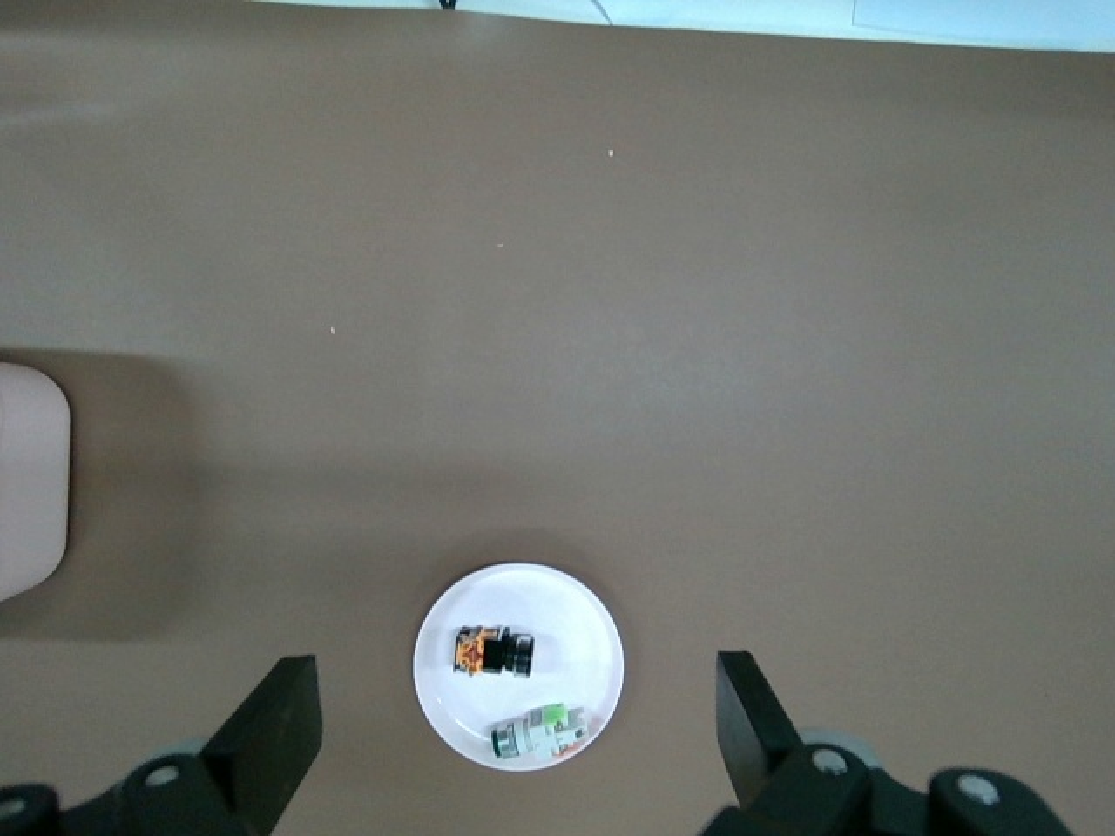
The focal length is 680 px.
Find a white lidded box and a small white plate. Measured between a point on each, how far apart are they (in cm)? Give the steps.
White lidded box: at (27, 471), depth ≈ 52.5 cm
Small white plate: at (579, 636), depth ≈ 59.8 cm
Gap across the image ≈ 46.2 cm
Depth gap = 59.8 - 52.5 = 7.3 cm
Distance = √(gap across the image² + depth gap²) = √(46.2² + 7.3²) = 46.8 cm
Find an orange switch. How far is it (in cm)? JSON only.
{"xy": [492, 653], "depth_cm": 57.5}
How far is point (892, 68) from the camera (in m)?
0.599
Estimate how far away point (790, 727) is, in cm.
11.7
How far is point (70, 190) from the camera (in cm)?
59.2
